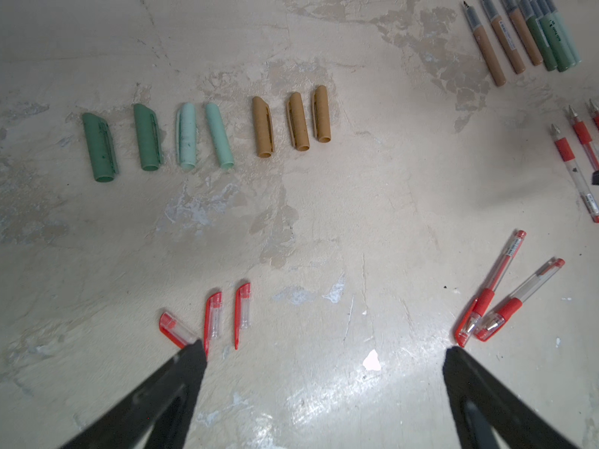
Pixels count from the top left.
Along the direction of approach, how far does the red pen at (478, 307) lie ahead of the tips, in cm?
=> 13.4
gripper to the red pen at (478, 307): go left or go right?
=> right
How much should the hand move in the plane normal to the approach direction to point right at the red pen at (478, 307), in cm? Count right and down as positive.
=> 16.7, 11.2
